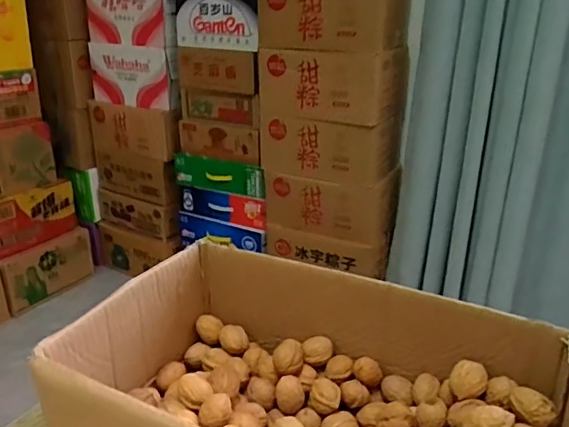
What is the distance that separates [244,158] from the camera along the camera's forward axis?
174.1 centimetres

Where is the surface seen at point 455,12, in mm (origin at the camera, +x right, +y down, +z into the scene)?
(451, -530, 1354)

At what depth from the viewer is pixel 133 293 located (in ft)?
1.700

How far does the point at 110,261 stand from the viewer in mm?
2115

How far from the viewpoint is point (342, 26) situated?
140.6 cm

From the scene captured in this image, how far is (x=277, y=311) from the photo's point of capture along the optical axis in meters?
0.597

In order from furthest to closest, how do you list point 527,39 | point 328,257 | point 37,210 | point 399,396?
point 37,210, point 328,257, point 527,39, point 399,396

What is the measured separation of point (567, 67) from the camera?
1389mm

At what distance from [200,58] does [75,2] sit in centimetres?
52.4

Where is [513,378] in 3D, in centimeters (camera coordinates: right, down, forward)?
(21.2, 15.3, 47.5)

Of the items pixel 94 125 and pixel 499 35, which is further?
pixel 94 125

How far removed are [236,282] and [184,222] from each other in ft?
4.499

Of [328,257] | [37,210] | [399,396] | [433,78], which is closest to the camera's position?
[399,396]

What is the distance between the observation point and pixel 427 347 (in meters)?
0.520

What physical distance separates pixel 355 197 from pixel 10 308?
4.144 ft

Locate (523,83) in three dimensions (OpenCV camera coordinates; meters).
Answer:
(0.608, -0.330, 1.304)

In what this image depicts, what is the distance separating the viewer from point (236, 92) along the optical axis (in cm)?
168.5

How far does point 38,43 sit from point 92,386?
1757mm

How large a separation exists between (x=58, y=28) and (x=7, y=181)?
22.32 inches

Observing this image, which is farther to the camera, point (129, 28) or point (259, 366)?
point (129, 28)

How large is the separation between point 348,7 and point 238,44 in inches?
15.89

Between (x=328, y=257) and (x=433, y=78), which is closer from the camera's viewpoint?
(x=433, y=78)

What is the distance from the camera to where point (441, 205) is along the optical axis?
1.549 metres
